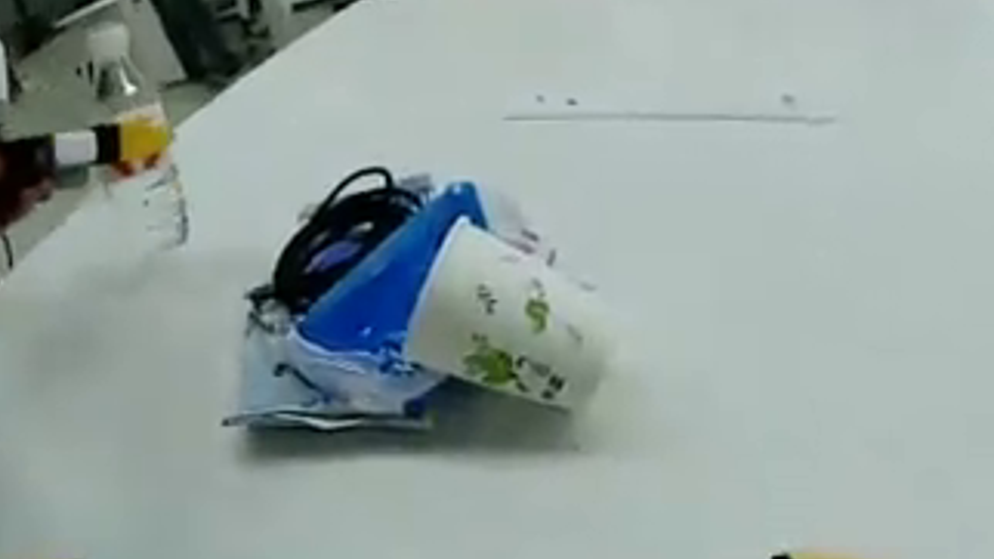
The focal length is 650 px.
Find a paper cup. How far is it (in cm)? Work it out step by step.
Position in the image: (507, 322)
Edge pixels: (426, 285), (603, 373)
Apparent size = √((603 - 426)² + (373 - 285)²) = 198 px
Actual size ≈ 8.2 cm
Depth = focal length × actual size / apparent size = 650 × 8.2 / 198 = 26.9 cm
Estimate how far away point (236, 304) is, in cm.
42.6
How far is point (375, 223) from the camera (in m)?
0.43
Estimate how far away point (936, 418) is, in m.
0.22
